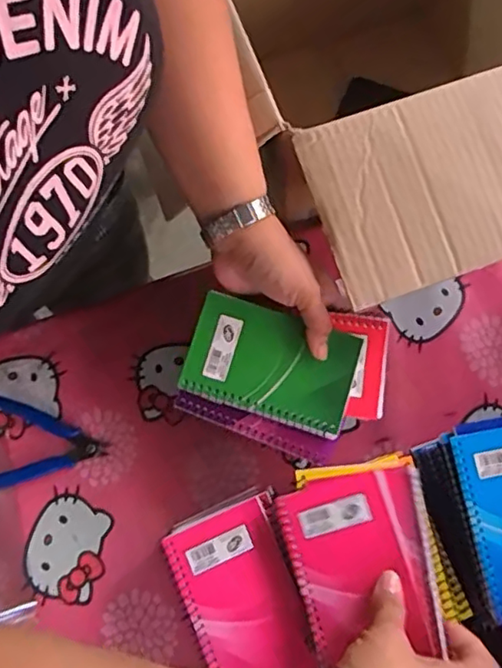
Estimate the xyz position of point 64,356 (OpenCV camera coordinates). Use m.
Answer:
(-0.177, 0.021, 0.572)

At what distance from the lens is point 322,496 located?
1.471ft

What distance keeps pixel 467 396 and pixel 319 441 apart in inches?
6.36

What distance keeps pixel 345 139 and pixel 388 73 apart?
0.361 meters

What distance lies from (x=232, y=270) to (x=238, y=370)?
81 millimetres

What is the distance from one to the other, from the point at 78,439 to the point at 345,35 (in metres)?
0.568

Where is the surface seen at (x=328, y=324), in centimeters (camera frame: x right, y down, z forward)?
(6.0, -0.7, 45.6)

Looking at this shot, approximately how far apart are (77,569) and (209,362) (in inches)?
8.82

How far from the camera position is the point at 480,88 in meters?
0.428

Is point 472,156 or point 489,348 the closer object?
point 472,156

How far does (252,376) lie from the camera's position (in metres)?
0.467

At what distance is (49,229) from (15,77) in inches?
2.86

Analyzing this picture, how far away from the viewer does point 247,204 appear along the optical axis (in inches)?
16.80

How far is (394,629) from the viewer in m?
0.365

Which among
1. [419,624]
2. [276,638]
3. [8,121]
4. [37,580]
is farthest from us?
[37,580]

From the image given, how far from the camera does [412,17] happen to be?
0.685m

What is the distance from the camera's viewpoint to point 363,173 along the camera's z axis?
43.2 cm

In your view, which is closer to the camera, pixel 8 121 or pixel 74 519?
pixel 8 121

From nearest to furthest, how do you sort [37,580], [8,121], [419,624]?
[8,121]
[419,624]
[37,580]

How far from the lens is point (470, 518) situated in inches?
17.24

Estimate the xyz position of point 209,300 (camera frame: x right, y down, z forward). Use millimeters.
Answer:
(-33, -27, 471)

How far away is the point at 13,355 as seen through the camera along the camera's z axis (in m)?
0.574

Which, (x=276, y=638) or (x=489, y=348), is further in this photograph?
(x=489, y=348)
